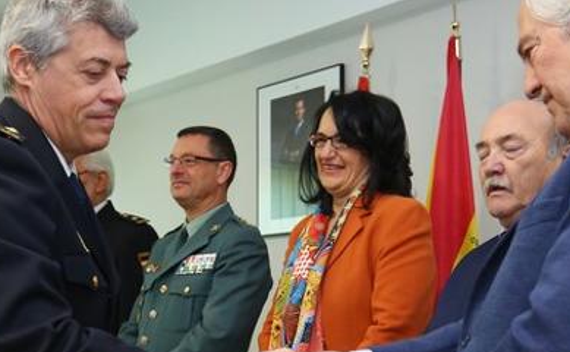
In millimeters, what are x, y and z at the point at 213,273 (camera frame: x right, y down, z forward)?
(-239, 326, 2805)

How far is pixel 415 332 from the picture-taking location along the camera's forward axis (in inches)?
84.1

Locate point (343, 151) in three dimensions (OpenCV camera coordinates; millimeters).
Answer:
(175, -72, 2474)

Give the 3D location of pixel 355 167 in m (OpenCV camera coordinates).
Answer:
(0.21, -0.02, 2.47)

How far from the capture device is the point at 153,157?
16.9 ft

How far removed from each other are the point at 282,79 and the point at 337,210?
5.45 ft

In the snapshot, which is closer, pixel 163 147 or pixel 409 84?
pixel 409 84

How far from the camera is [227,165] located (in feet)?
10.5

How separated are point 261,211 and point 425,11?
1317 millimetres

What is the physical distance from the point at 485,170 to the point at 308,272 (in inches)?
23.0

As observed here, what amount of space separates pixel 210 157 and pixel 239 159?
1206 mm

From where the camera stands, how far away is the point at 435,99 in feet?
10.7

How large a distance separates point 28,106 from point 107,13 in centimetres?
21

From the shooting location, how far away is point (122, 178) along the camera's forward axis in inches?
214

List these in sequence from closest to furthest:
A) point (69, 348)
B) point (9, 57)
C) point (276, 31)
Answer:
point (69, 348) → point (9, 57) → point (276, 31)

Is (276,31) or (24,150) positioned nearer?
(24,150)

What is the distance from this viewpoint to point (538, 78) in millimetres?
1151

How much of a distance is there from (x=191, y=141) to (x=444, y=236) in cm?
105

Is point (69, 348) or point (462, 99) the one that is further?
point (462, 99)

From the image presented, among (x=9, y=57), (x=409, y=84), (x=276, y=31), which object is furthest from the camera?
(x=276, y=31)

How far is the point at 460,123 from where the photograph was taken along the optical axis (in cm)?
286

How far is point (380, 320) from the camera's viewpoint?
2.11m

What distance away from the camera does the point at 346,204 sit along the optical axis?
244cm
